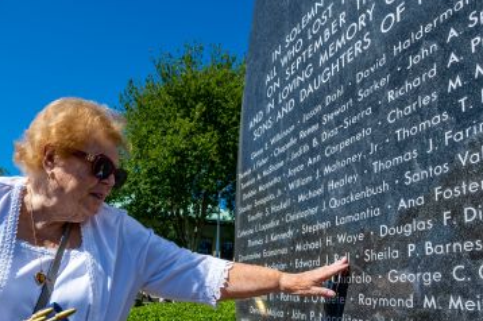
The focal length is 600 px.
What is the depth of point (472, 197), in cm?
105.0
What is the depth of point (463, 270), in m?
1.058
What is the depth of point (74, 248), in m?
1.478
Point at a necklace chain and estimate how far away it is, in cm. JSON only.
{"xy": [31, 213], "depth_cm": 150.2}
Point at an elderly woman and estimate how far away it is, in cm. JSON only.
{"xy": [6, 269], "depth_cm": 137.3}
